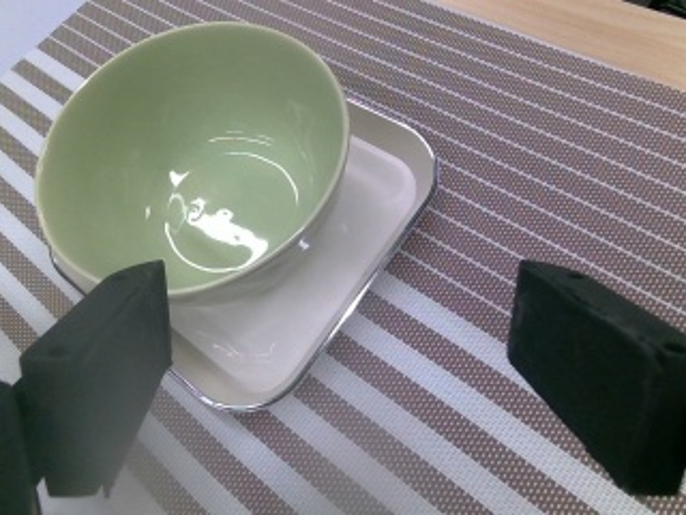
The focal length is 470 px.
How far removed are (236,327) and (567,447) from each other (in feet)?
0.457

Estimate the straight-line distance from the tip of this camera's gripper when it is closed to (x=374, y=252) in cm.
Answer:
10.4

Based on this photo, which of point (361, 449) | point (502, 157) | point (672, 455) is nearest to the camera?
point (672, 455)

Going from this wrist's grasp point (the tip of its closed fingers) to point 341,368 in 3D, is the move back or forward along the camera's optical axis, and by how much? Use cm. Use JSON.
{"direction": "forward", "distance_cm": 8.6}

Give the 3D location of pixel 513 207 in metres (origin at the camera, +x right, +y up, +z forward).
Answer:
(0.077, 0.023, 0.220)

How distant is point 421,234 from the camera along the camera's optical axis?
0.718ft

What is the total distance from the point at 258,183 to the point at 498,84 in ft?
0.439

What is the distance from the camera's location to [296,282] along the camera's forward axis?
0.701ft

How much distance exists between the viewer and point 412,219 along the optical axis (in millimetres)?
201

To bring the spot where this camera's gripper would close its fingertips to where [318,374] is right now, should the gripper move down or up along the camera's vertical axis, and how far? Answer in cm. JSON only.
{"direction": "down", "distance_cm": 4.4}

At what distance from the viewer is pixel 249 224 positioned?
0.228 metres

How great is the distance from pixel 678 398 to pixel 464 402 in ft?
0.411

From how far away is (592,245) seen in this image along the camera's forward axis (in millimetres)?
210

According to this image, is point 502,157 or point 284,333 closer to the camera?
point 284,333

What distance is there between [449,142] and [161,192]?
14.5 centimetres

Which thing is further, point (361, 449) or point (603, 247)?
point (603, 247)

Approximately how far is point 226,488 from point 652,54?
295 mm

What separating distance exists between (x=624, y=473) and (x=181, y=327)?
179mm

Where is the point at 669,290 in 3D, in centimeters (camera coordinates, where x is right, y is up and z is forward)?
(13.1, -1.3, 20.0)

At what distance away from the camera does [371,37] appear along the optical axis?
0.269 m

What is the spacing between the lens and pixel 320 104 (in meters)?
0.185

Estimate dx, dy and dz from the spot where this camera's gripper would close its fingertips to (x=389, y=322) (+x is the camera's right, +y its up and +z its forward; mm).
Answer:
(21, -22, 92)

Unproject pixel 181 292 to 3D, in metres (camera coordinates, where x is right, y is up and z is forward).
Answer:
(-0.052, -0.011, 0.145)

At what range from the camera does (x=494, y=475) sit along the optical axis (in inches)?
7.05

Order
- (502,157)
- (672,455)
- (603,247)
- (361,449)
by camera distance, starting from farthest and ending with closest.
1. (502,157)
2. (603,247)
3. (361,449)
4. (672,455)

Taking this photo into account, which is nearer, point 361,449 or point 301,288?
point 361,449

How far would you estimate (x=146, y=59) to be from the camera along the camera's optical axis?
19.4cm
